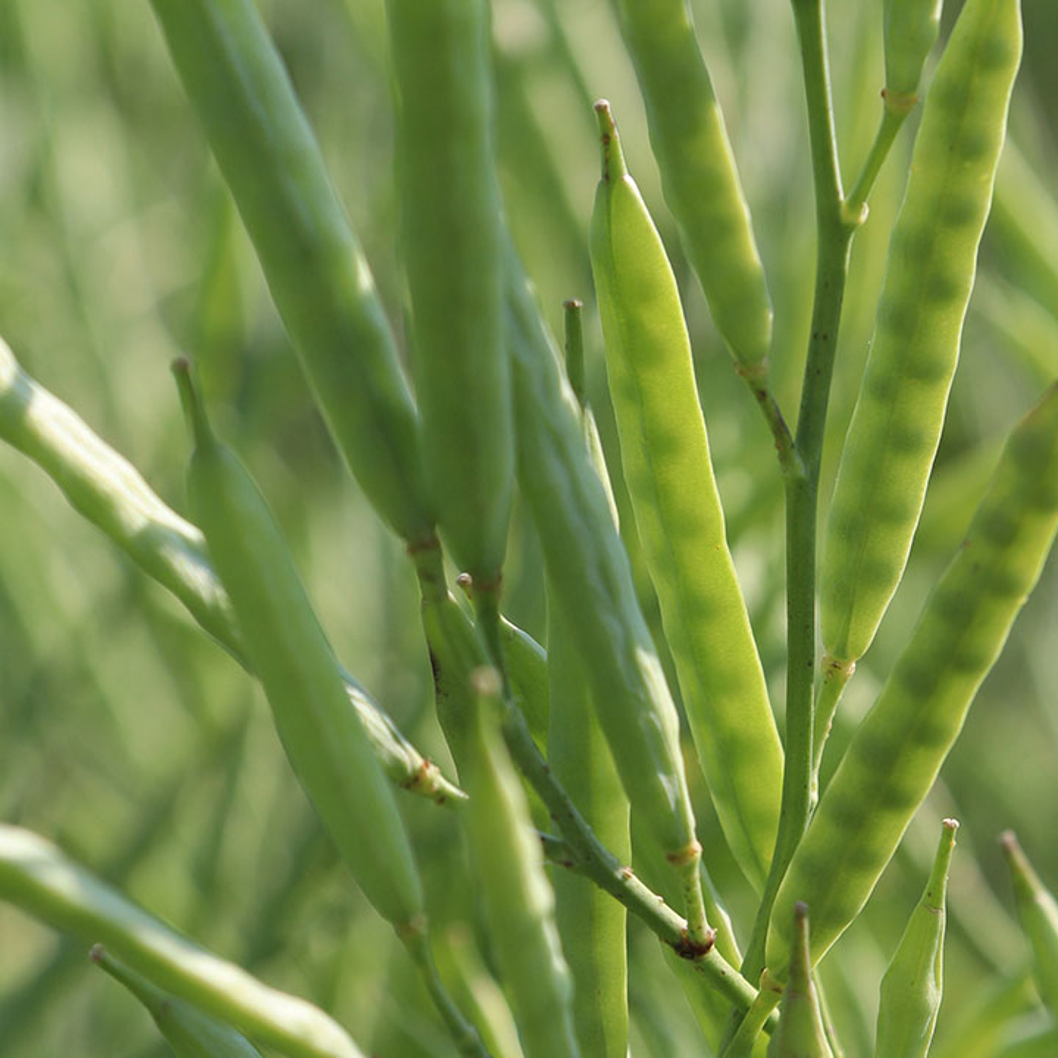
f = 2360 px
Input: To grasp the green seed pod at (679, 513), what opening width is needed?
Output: around 0.6 cm
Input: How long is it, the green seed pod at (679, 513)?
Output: around 5.3 cm
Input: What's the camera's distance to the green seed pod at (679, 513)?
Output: around 16.0 cm
